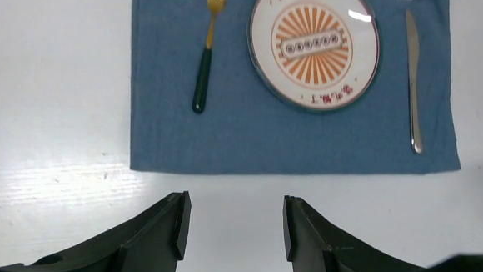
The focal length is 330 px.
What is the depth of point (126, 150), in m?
0.390
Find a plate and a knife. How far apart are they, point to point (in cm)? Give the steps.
Plate: pixel (312, 35), depth ≈ 45.7 cm
Knife: pixel (412, 39), depth ≈ 49.9 cm
Difference in the image plane ≈ 16.3 cm
Depth difference = 49.9 − 45.7 = 4.2 cm
Distance = √(difference in the image plane² + depth difference²) = √(16.3² + 4.2²) = 16.8 cm
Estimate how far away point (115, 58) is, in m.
0.392
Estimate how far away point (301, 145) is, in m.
0.443
